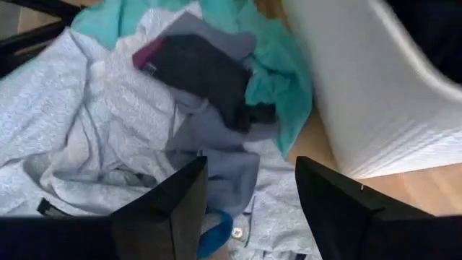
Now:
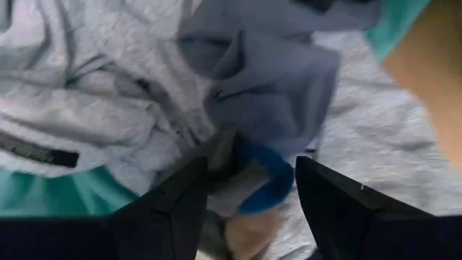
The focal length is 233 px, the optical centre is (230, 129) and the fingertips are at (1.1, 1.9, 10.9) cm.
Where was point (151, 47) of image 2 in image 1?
[149, 155]
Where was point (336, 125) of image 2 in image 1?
[262, 196]
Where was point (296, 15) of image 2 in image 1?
[232, 135]
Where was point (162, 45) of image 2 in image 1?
[156, 154]
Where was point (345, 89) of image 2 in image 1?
[264, 174]
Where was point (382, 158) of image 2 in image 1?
[290, 215]
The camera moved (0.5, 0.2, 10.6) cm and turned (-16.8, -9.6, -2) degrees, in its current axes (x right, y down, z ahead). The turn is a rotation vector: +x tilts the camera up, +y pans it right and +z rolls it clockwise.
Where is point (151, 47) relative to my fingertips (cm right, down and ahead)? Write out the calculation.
In image 1: (149, 155)
Lens distortion: small
Corrected for the turn = (149, 155) rotated by (16.8, 9.6, 2) degrees = (191, 84)
Disparity in x = 191 - 151 = 40 px
Pixels from centre = 191 - 230 = -39 px
Depth = (focal length * move right - pixels from centre * move ahead) / disparity = (233 * 0.5 - (-39) * 10.6) / 40 = (116.5 - (-413.4)) / 40 = 529.9 / 40 = 13.2 cm
Right of the camera = (x - centre x) * depth / focal length = (151 - 230) * 13.2 / 233 = -4.5 cm
Down from the camera = (y - centre y) * depth / focal length = (47 - 129) * 13.2 / 233 = -4.6 cm
Offset = (right, down, depth) - fingertips = (-4.5, -4.6, 13.2) - (1.1, 1.9, 10.9) = (-5.6, -6.5, 2.3) cm
Between the fingers? no
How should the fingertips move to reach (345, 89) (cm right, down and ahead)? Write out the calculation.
In image 1: (264, 174)
Lens distortion: small
Corrected for the turn = (264, 174) rotated by (16.8, 9.6, 2) degrees = (304, 107)
Disparity in x = 304 - 345 = -41 px
Pixels from centre = 304 - 230 = 74 px
Depth = (focal length * move right - pixels from centre * move ahead) / disparity = (233 * 0.5 - 74 * 10.6) / (-41) = (116.5 - 784.4) / (-41) = -667.9 / (-41) = 16.3 cm
Right of the camera = (x - centre x) * depth / focal length = (345 - 230) * 16.3 / 233 = 8.0 cm
Down from the camera = (y - centre y) * depth / focal length = (89 - 129) * 16.3 / 233 = -2.8 cm
Offset = (right, down, depth) - fingertips = (8.0, -2.8, 16.3) - (1.1, 1.9, 10.9) = (6.9, -4.7, 5.4) cm
Between the fingers? no
